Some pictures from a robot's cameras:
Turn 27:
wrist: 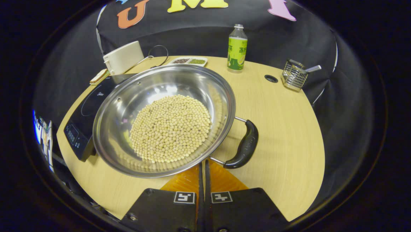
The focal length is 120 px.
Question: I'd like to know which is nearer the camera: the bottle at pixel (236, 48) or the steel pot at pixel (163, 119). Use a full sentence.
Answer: Of the two, the bottle at pixel (236, 48) and the steel pot at pixel (163, 119), the one nearest the camera is the steel pot.

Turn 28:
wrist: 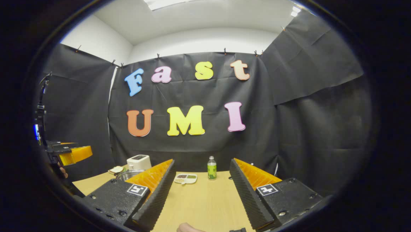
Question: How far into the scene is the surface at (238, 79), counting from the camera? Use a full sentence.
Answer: The distance between the camera and the surface at (238, 79) comes out to 43.9 inches.

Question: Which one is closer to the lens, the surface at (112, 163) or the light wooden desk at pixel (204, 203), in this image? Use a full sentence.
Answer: Depth-wise, of the surface at (112, 163) and the light wooden desk at pixel (204, 203), the nearer is the light wooden desk at pixel (204, 203).

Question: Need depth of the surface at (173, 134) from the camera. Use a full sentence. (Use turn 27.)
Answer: From the look of it, the surface at (173, 134) is 7.4 inches from the camera.

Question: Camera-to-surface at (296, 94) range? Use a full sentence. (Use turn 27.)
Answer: The distance from the camera to the surface at (296, 94) is 11.6 inches.

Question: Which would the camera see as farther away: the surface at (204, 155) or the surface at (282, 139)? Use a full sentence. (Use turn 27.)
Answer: Checking the surface at (204, 155) against the surface at (282, 139), the farther from the camera turns out to be the surface at (282, 139).

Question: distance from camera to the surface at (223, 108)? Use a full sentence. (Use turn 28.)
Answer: The picture puts the surface at (223, 108) at a depth of 42.3 inches.

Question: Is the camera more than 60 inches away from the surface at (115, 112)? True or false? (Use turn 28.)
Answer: false

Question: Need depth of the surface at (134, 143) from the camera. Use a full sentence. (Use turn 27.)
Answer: The z-distance from the camera to the surface at (134, 143) is 6.9 inches.

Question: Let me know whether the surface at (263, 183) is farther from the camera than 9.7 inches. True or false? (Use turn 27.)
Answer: false

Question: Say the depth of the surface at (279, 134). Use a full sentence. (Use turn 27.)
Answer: The distance between the camera and the surface at (279, 134) comes out to 7.8 inches.

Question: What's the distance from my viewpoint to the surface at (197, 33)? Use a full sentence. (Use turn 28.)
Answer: The picture puts the surface at (197, 33) at a depth of 61.3 inches.

